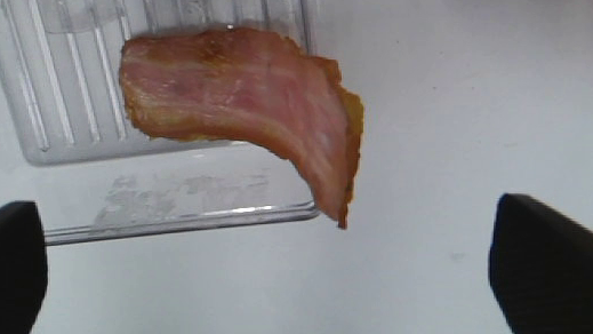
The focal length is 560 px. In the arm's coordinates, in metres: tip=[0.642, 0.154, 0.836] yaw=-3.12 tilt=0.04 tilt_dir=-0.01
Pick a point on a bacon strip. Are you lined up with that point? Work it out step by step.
Bacon strip: pixel (248, 109)
Going straight down, the gripper lands at: (274, 87)
Offset right in the image ~ -0.010 m
Offset up in the image ~ -0.012 m
Image right, in the arm's axes = (cos(yaw), sin(yaw)) = (cos(-3.12), sin(-3.12)) = (-1.000, -0.022)
Image up, in the arm's axes = (-sin(yaw), cos(yaw)) = (0.022, -1.000)
Move = offset right * image right + offset up * image up = -0.010 * (-1.000, -0.022) + (-0.012) * (0.022, -1.000) = (0.010, 0.012) m
Target = tip + move = (0.642, 0.154) + (0.010, 0.012) = (0.652, 0.166) m
Length of the move = sqrt(0.010**2 + 0.012**2) = 0.016 m
Lined up (within 0.02 m)? 0.016 < 0.02, so yes
